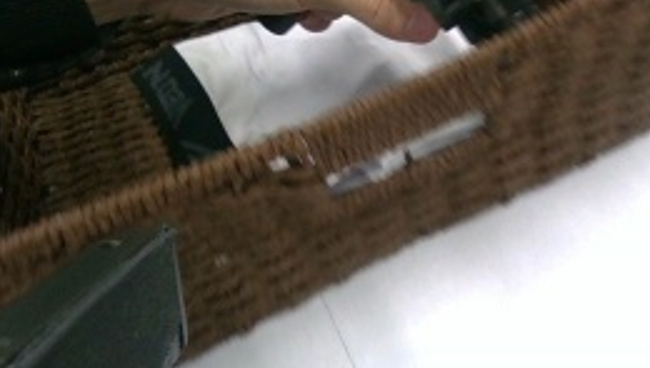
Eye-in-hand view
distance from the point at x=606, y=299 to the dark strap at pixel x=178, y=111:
10 inches.
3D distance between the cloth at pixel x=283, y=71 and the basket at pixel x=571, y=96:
8 inches.
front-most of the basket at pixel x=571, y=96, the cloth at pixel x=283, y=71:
The basket.
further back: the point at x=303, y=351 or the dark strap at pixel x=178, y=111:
The dark strap at pixel x=178, y=111.
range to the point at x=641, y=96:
10 inches.
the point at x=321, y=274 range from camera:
11 inches.
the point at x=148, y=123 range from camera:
15 inches.
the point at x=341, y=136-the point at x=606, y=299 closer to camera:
The point at x=341, y=136.
